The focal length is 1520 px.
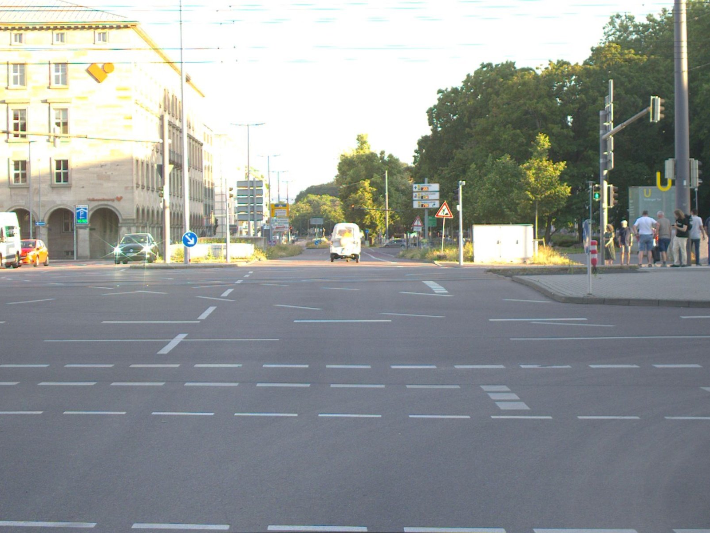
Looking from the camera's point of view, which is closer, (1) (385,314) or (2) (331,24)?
(1) (385,314)

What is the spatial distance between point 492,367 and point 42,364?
16.1 feet

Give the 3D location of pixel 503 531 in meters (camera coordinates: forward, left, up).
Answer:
(8.06, -0.78, -1.39)

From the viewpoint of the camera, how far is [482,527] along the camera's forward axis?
810 cm

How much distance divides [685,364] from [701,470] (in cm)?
674

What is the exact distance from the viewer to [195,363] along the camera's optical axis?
16814 millimetres

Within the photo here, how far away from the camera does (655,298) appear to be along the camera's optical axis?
84.4 ft

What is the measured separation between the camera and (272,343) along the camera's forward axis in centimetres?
1917

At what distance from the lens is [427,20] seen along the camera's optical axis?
127 feet

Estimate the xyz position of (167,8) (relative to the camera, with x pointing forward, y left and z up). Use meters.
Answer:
(35.65, 4.41, 6.02)

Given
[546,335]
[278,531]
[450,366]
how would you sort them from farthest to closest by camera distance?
[546,335] → [450,366] → [278,531]

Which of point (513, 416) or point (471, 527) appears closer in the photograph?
point (471, 527)

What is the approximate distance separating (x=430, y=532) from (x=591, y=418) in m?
4.81

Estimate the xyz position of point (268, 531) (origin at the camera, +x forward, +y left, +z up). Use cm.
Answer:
(796, 45, -137)

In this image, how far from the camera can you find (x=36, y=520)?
809 cm

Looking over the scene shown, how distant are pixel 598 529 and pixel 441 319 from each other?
50.1 feet

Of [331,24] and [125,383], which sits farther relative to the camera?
[331,24]

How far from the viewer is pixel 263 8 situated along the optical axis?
35.7 metres

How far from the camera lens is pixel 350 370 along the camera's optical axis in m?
16.2

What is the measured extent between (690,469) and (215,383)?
237 inches

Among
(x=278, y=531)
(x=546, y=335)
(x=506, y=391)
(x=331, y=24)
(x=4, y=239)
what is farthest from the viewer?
(x=4, y=239)

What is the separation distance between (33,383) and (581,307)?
12.7m

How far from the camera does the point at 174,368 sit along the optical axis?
16307 mm
